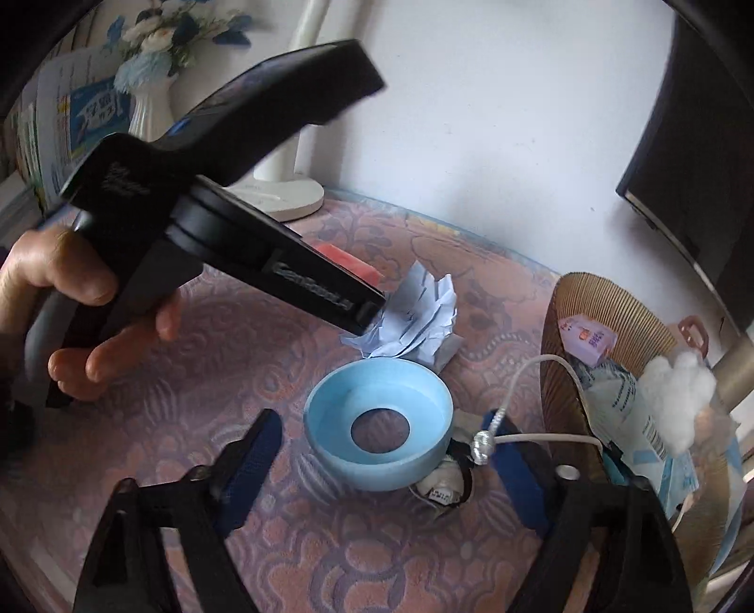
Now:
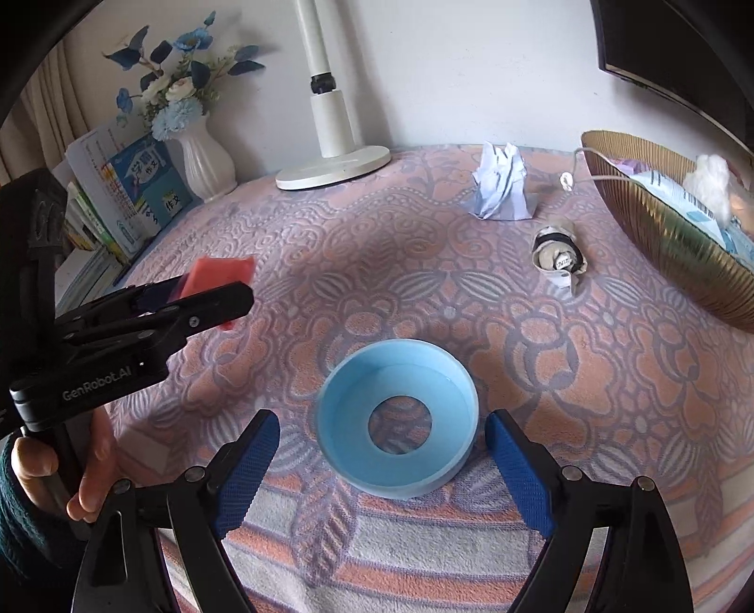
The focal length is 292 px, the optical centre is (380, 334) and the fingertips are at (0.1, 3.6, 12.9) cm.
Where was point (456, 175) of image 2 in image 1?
[378, 264]
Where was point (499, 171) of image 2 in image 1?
[414, 315]
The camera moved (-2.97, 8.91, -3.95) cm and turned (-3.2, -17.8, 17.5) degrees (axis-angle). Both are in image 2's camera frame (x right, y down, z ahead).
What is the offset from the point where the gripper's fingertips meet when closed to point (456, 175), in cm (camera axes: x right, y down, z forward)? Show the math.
Match in image 1: (378, 264)
Lens distortion: too large to triangulate
Estimated depth ≈ 26.7 cm
Right of the camera ≈ 8.0 cm
Down from the camera ≈ -16.8 cm
Offset = (right, down, depth) - fingertips = (8.0, -16.8, 26.7) - (0.1, 3.6, 12.9) = (7.9, -20.4, 13.8) cm
Is that point where the fingertips would close? no
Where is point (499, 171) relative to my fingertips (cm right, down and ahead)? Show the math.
Match in image 1: (414, 315)
Lens distortion: too large to triangulate
Estimated depth ≈ 17.6 cm
Right of the camera ≈ 8.7 cm
Down from the camera ≈ -11.9 cm
Offset = (right, down, depth) - fingertips = (8.7, -11.9, 17.6) - (0.1, 3.6, 12.9) = (8.6, -15.5, 4.7) cm
Is that point where the fingertips would close? no
